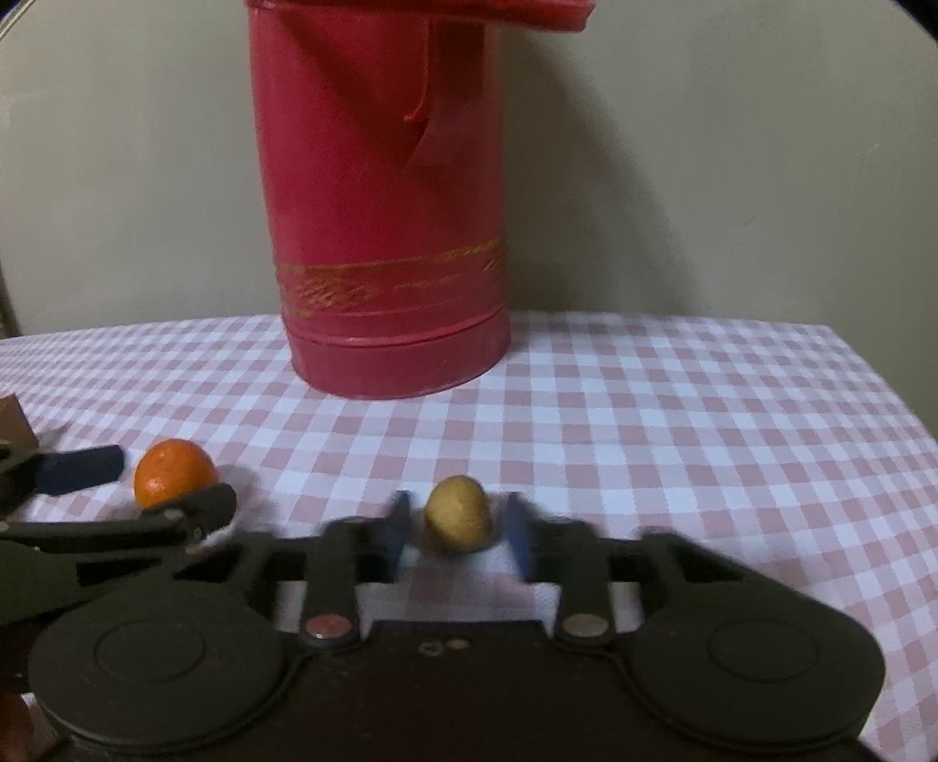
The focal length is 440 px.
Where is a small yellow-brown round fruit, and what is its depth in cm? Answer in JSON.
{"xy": [457, 514], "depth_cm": 13.7}
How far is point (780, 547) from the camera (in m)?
0.141
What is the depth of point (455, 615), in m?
0.136
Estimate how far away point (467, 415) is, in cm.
22.8
